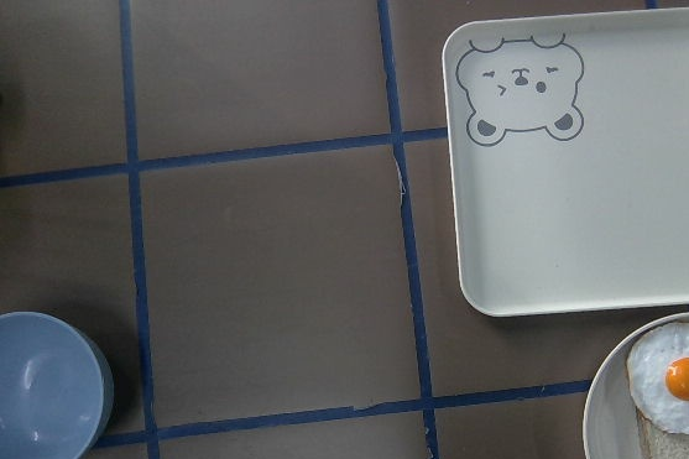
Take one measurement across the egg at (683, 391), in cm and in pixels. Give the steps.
Physical size: about 8.9 cm
Edge pixels: (683, 323), (683, 432)
Apparent size = 432 - 323 = 109 px
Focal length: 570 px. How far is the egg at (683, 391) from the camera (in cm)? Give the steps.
Distance from the camera = focal length * physical size / apparent size = 570 * 8.9 / 109 = 46.5 cm
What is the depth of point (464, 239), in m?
0.506
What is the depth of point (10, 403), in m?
0.492
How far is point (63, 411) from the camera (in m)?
0.494
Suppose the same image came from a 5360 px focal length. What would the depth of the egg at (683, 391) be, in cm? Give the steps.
Distance from the camera = focal length * physical size / apparent size = 5360 * 8.9 / 109 = 437.7 cm
